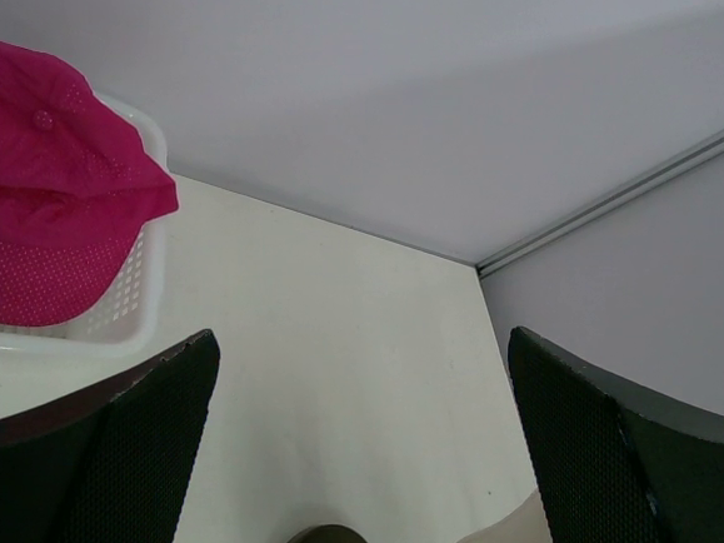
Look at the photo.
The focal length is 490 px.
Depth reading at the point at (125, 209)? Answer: 42.4 cm
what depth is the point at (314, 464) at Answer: 57.8 cm
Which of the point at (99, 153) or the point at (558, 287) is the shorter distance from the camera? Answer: The point at (99, 153)
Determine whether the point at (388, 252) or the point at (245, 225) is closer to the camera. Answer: The point at (245, 225)
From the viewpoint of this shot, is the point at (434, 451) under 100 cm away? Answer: Yes
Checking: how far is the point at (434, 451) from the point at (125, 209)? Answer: 54.5 cm
